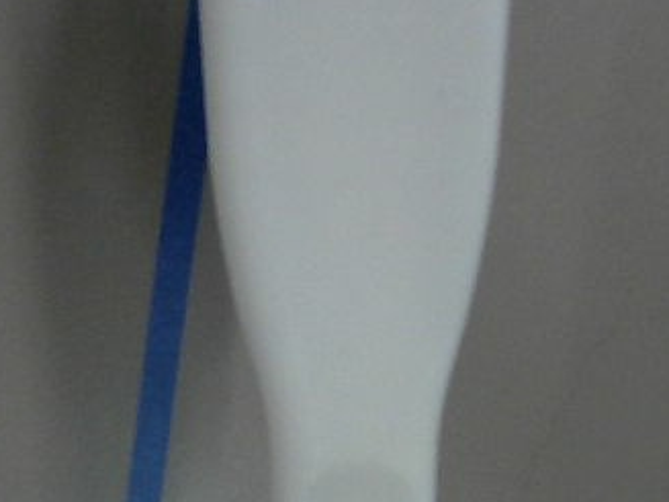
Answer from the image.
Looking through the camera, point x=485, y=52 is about 13.7 cm away.
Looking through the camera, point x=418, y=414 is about 13.5 cm away.
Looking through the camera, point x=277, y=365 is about 13.2 cm away.
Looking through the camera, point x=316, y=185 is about 12.9 cm away.
